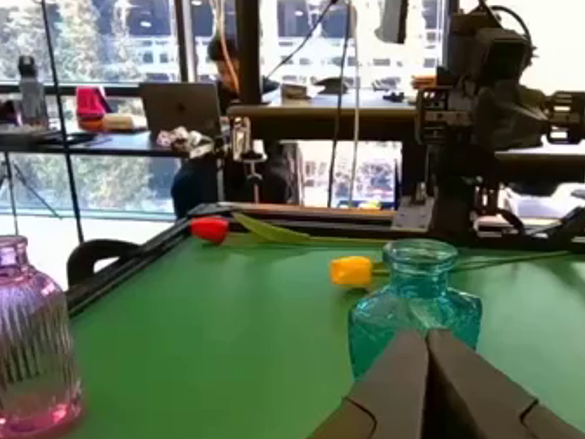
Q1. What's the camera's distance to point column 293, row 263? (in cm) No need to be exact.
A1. 68

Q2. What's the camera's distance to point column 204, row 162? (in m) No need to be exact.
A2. 2.45

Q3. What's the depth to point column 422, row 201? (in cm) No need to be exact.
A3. 86

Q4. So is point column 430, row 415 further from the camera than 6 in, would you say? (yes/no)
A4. no

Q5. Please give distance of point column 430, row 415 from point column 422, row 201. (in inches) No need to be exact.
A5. 32

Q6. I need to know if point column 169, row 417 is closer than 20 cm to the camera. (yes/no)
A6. no

